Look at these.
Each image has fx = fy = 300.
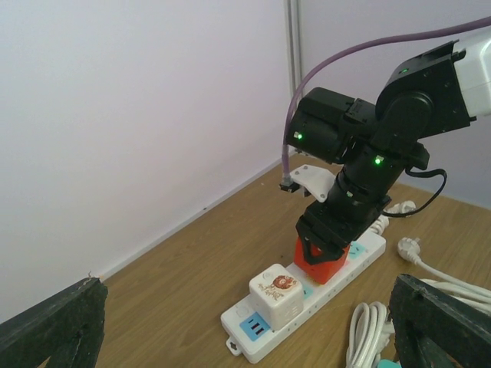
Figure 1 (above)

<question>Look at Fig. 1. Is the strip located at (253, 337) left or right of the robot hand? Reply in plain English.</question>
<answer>It's right for the strip located at (253, 337).</answer>
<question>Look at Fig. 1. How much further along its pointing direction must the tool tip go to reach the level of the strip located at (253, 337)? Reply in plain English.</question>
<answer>The strip located at (253, 337): 20.7 centimetres.</answer>
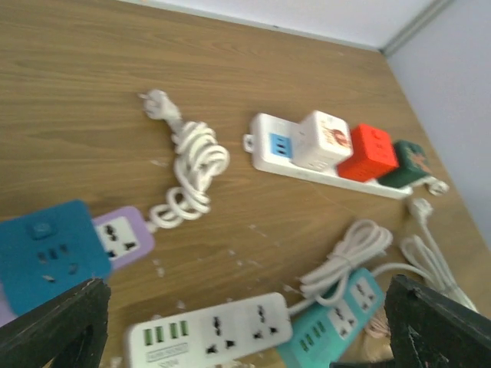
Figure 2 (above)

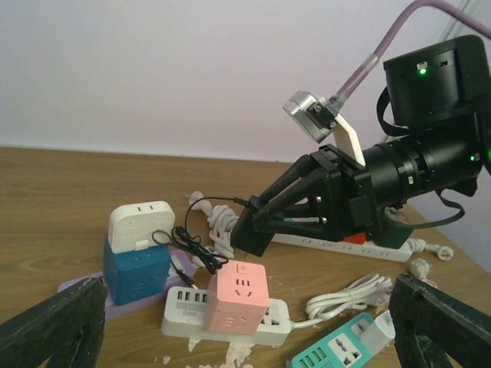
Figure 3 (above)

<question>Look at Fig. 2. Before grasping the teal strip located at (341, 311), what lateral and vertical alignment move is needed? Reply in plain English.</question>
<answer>Translate 11.3 centimetres to the right and 21.1 centimetres down.</answer>
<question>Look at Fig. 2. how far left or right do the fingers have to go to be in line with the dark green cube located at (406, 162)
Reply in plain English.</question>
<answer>My estimate is 23.8 centimetres to the right.</answer>
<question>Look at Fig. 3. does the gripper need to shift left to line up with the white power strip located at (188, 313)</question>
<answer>Yes.</answer>
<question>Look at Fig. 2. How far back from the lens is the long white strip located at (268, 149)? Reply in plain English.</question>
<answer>Close to 40.0 centimetres.</answer>
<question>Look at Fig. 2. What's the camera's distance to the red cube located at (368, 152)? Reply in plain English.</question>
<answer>Roughly 40.3 centimetres.</answer>
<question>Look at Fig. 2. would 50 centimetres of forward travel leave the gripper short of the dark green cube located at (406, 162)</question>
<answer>No.</answer>
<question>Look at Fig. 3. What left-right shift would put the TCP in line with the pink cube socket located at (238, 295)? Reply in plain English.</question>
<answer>0.7 centimetres to the left to line up with the pink cube socket located at (238, 295).</answer>
